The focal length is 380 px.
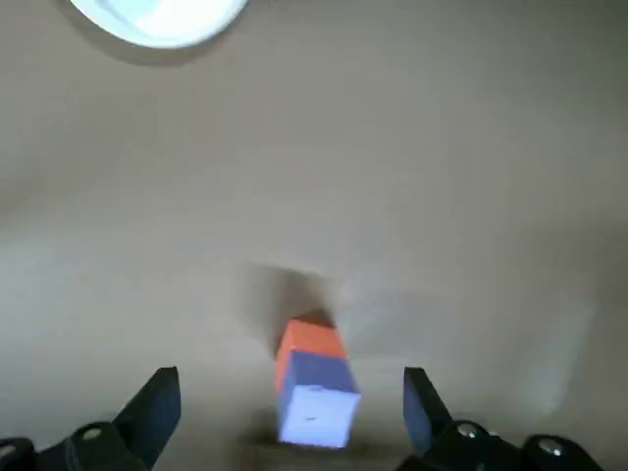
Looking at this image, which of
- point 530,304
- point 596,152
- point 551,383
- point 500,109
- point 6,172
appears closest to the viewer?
point 6,172

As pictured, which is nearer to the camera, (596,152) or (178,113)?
(178,113)

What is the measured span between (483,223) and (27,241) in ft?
1.617

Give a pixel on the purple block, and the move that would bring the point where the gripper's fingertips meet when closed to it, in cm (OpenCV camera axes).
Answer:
(316, 409), offset (1.0, 9.9, 18.2)

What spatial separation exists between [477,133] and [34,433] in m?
0.603

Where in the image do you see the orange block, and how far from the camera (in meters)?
(311, 343), 0.401 meters

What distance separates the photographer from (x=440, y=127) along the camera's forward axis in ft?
1.340

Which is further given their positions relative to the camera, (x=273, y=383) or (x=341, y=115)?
(x=273, y=383)

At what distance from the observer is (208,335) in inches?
17.04

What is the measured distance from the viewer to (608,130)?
433mm

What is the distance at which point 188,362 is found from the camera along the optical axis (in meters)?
0.437

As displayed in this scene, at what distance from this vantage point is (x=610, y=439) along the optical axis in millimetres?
546

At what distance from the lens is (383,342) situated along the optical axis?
46.3 centimetres

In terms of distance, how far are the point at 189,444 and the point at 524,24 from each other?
60.8cm

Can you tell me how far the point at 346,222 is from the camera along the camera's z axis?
1.385ft

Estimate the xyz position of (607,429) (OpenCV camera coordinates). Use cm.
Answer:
(41.9, 27.5, 54.2)

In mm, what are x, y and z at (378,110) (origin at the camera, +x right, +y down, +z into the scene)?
(66, -133, 396)

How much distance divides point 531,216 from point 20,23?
0.556 meters

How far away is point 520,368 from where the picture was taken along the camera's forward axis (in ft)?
1.633
